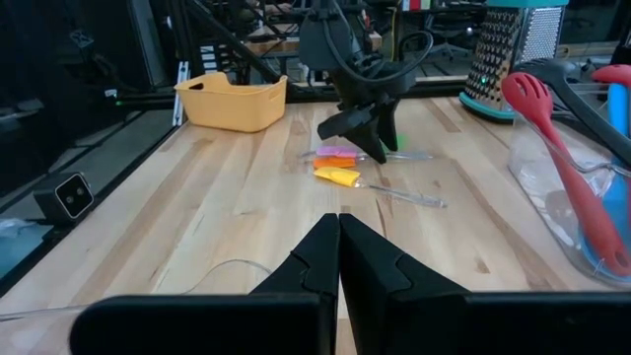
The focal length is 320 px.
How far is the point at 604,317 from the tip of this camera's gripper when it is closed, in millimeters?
77

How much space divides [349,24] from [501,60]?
31.8 cm

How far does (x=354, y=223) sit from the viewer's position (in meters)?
0.097

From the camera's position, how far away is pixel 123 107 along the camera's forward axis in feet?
2.545

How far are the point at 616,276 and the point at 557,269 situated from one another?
0.135 feet

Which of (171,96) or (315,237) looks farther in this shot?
(171,96)

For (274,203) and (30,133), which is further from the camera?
(30,133)

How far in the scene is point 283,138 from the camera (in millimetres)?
567

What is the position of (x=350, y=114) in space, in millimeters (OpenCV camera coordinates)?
(43, -78, 398)

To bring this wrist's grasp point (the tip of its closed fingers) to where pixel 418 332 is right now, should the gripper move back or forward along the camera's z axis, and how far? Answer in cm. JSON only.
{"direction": "back", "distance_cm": 5.9}

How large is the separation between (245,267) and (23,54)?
273.2cm

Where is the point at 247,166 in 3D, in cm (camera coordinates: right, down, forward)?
(-10.2, -1.8, 48.7)

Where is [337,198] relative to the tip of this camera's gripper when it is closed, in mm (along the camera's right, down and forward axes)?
(17, 7, 289)

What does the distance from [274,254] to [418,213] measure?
16.8cm

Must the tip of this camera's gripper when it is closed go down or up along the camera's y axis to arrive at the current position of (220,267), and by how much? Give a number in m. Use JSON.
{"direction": "down", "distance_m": 0.069}

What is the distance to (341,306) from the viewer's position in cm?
26.3

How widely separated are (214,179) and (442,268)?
318mm

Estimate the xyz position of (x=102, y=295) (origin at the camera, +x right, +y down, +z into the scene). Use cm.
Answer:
(-19.5, 10.7, 29.0)

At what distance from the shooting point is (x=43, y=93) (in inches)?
88.01

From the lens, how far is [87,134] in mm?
2618

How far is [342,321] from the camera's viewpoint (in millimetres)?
250

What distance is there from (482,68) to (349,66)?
352 mm

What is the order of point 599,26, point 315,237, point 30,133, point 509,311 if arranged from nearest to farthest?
1. point 509,311
2. point 315,237
3. point 30,133
4. point 599,26

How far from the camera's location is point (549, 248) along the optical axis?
305mm

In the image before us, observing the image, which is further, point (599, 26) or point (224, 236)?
point (599, 26)

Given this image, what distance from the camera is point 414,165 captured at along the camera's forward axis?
460mm

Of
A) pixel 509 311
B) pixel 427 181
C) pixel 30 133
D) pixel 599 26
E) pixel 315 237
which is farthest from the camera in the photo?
pixel 599 26
